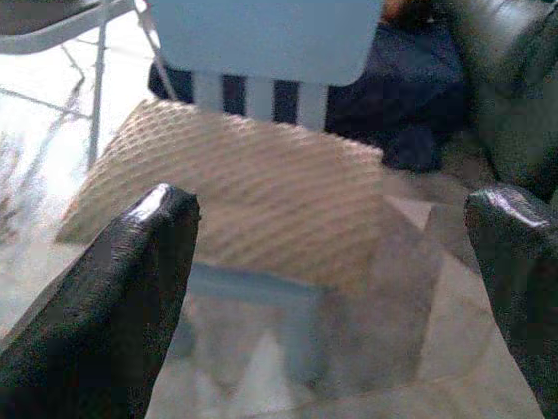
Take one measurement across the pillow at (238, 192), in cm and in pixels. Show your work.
True size ~ 40.7 cm
Edges: (93, 167), (378, 217)
Size in the image = sqrt((378 - 93)**2 + (217 - 167)**2) = 289 px
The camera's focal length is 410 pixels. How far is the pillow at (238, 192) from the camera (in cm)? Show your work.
Distance = focal length * true size / size in the image = 410 * 40.7 / 289 = 57.7 cm
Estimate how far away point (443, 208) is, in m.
1.054
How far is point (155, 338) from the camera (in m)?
0.077
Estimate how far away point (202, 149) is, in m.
0.588
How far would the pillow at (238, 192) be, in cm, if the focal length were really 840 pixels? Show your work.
Distance = focal length * true size / size in the image = 840 * 40.7 / 289 = 118.3 cm
